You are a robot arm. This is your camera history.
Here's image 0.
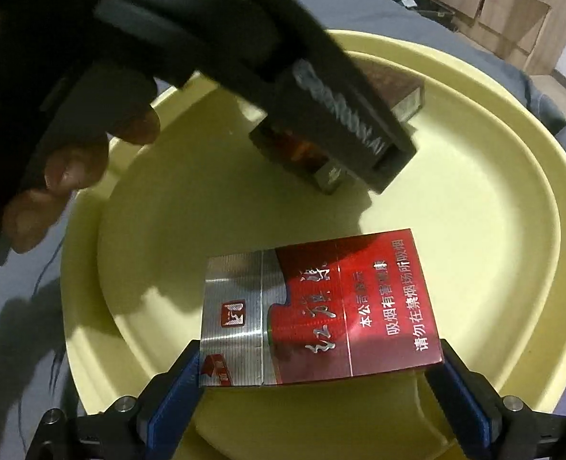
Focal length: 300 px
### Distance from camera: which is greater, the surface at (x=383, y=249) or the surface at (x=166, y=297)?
The surface at (x=166, y=297)

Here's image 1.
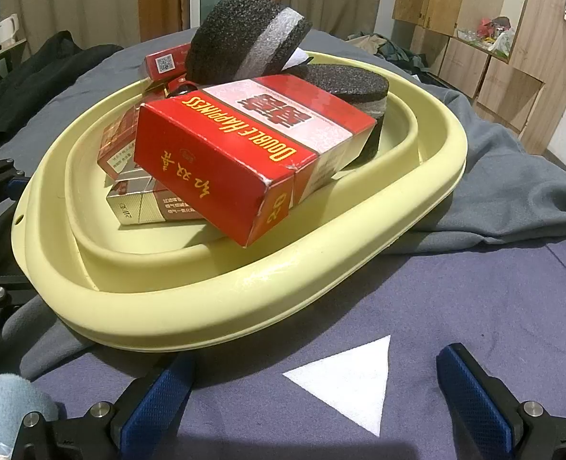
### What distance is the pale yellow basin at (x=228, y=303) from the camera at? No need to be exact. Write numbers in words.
Seven centimetres

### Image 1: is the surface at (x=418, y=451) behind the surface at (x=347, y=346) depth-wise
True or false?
False

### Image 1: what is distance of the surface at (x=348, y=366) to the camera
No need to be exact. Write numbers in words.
Ten centimetres

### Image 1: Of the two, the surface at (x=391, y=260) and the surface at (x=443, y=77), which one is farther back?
The surface at (x=443, y=77)

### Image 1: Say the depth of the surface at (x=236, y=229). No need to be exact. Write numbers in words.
Eight centimetres

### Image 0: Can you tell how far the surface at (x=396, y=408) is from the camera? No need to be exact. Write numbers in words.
Ten centimetres

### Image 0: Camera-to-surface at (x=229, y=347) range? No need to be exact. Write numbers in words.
Ten centimetres

